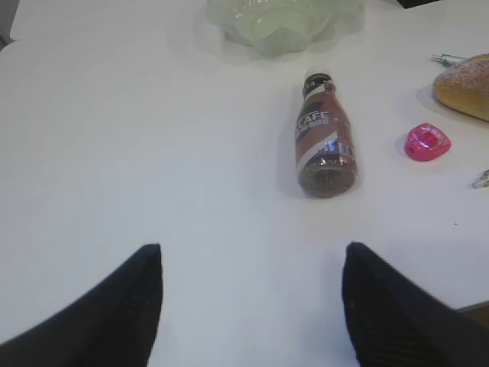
If this photo were flipped top to bottom, would the bread near (461, 88) appear to the left or right of the bottle near (325, 154)? right
With x increasing rightward in the image, would sorting the list [the bottle near (325, 154), the bread near (461, 88)] by descending x leave it unchanged? no
